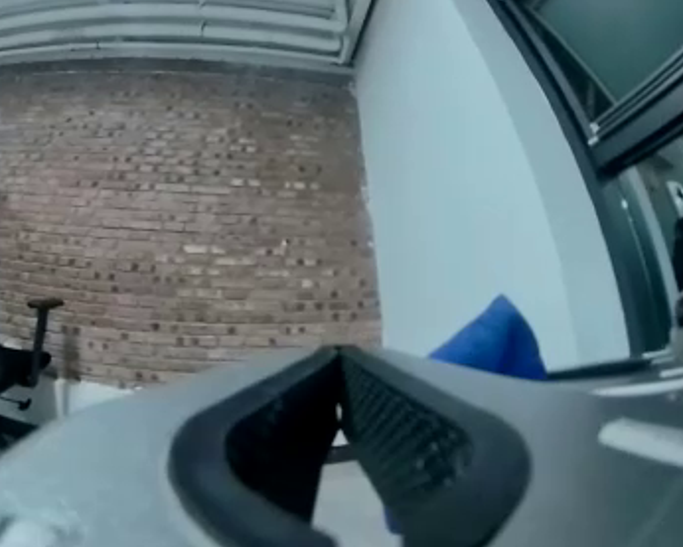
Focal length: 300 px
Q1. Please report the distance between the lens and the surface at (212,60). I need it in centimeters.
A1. 158.7 centimeters.

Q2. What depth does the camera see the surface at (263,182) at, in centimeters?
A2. 154.6 centimeters.

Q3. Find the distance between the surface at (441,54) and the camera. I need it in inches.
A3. 35.8 inches.

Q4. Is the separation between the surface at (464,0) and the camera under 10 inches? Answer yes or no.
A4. No.

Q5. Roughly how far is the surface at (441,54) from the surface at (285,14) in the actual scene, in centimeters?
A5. 108.1 centimeters.

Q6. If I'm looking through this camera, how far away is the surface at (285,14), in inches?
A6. 51.4 inches.

